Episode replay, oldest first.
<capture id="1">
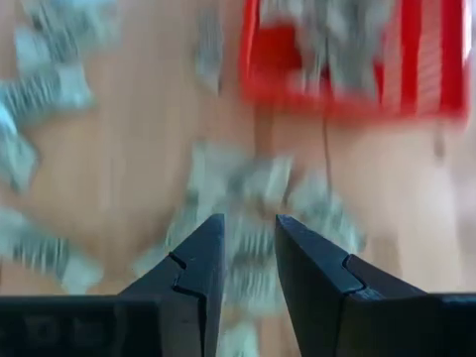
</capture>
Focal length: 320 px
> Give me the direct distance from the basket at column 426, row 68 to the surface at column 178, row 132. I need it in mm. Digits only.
139
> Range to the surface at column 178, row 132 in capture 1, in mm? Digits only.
180
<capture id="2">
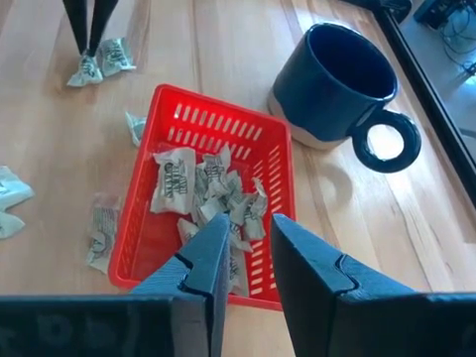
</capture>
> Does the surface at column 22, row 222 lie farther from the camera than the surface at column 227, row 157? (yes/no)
no
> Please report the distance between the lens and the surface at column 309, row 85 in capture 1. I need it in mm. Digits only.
185
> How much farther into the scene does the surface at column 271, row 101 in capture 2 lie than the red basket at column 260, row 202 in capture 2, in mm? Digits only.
110
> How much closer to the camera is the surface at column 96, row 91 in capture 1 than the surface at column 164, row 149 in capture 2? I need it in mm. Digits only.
104
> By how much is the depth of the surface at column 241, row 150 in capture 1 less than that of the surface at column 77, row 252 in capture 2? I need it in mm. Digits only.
28
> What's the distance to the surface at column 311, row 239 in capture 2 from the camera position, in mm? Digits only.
86
